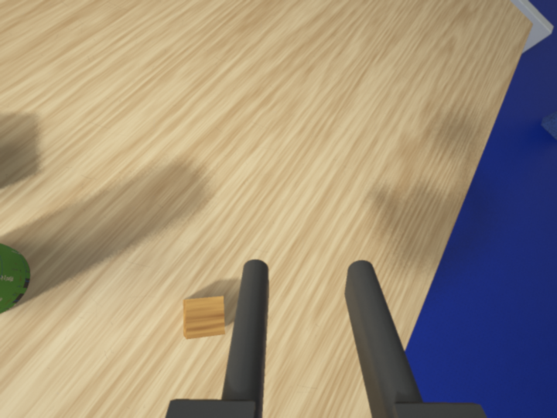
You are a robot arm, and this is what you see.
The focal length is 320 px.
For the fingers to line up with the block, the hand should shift 2.8 in to the left.
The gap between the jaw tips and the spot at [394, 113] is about 14.3 in.
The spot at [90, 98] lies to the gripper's left.
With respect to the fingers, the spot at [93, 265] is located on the left.
